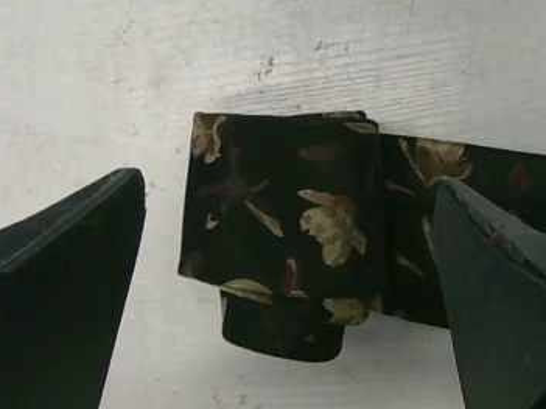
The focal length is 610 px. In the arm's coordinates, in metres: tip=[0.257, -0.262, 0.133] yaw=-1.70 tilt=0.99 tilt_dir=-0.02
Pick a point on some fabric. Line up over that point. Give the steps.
Fabric: at (311, 207)
Spot straight below the gripper: (323, 185)
Offset right in the picture ≈ -0.004 m
Offset up in the picture ≈ -0.009 m
Picture right, in the arm's axes = (cos(yaw), sin(yaw)) = (cos(-1.70), sin(-1.70)) = (-0.129, -0.992)
Picture up, in the arm's axes = (-sin(yaw), cos(yaw)) = (0.992, -0.129)
Move = offset right × picture right + offset up × picture up = -0.004 × (-0.129, -0.992) + (-0.009) × (0.992, -0.129) = (-0.008, 0.005) m
New position = tip + move = (0.257, -0.262) + (-0.008, 0.005) = (0.249, -0.257) m
Distance to move = √((-0.008)² + 0.005²) = 0.009 m
Already lined up (within 0.02 m)? 0.009 < 0.02, so yes
